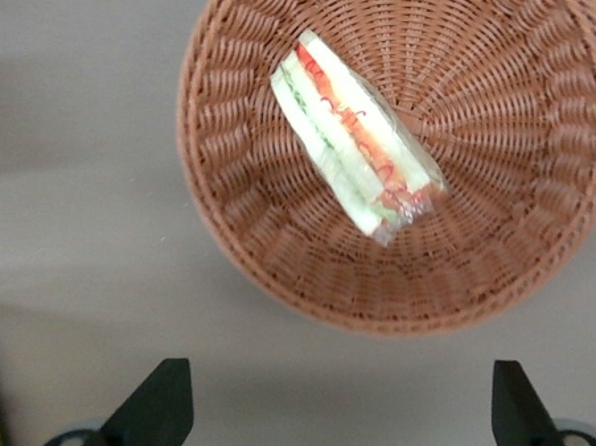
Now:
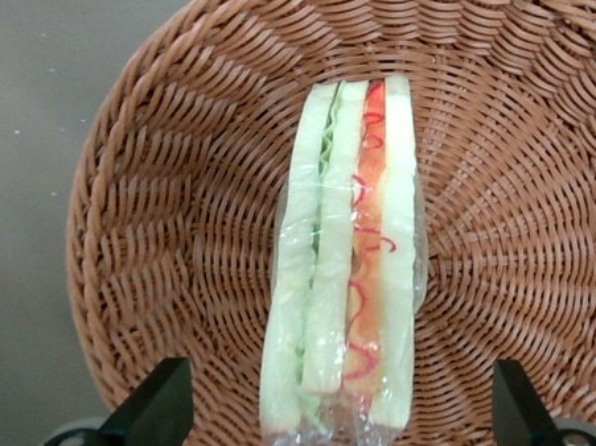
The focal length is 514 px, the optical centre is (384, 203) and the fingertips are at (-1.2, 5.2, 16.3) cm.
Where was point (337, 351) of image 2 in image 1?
[372, 176]
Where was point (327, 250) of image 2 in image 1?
[336, 142]
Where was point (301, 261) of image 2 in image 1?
[328, 156]
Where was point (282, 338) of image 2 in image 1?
[345, 194]
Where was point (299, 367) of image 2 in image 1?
[361, 197]
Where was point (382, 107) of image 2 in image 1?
[309, 56]
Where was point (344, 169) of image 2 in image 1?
[314, 101]
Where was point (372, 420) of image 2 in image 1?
[411, 190]
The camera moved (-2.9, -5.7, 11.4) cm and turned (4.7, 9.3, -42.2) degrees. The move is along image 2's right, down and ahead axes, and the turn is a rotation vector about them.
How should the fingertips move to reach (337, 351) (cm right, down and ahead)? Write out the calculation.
Match in image 1: (372, 176)
Lens distortion: small
Corrected for the turn = (372, 176) rotated by (-4.7, -9.3, 42.2) degrees = (302, 184)
Parallax in y = 184 - 351 = -167 px
Pixels from centre = 184 - 203 = -19 px
Depth = (focal length * move down - pixels from centre * move ahead) / parallax = (514 * (-5.7) - (-19) * 11.4) / (-167) = (-2929.8 - (-216.6)) / (-167) = -2713.2 / (-167) = 16.2 cm
Right of the camera = (x - centre x) * depth / focal length = (337 - 384) * 16.2 / 514 = -1.5 cm
Down from the camera = (y - centre y) * depth / focal length = (351 - 203) * 16.2 / 514 = 4.7 cm
From the fingertips = (right, down, depth) - fingertips = (-1.5, 4.7, 16.2) - (-1.2, 5.2, 16.3) = (-0.3, -0.5, -0.1) cm
Is that point where the fingertips would close? yes
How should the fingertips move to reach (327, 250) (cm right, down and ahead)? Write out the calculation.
Match in image 1: (336, 142)
Lens distortion: small
Corrected for the turn = (336, 142) rotated by (-4.7, -9.3, 42.2) degrees = (298, 134)
Parallax in y = 134 - 250 = -116 px
Pixels from centre = 134 - 203 = -69 px
Depth = (focal length * move down - pixels from centre * move ahead) / parallax = (514 * (-5.7) - (-69) * 11.4) / (-116) = (-2929.8 - (-786.6)) / (-116) = -2143.2 / (-116) = 18.5 cm
Right of the camera = (x - centre x) * depth / focal length = (327 - 384) * 18.5 / 514 = -2.1 cm
Down from the camera = (y - centre y) * depth / focal length = (250 - 203) * 18.5 / 514 = 1.7 cm
From the fingertips = (right, down, depth) - fingertips = (-2.1, 1.7, 18.5) - (-1.2, 5.2, 16.3) = (-0.9, -3.5, 2.2) cm
Is that point where the fingertips would close? no
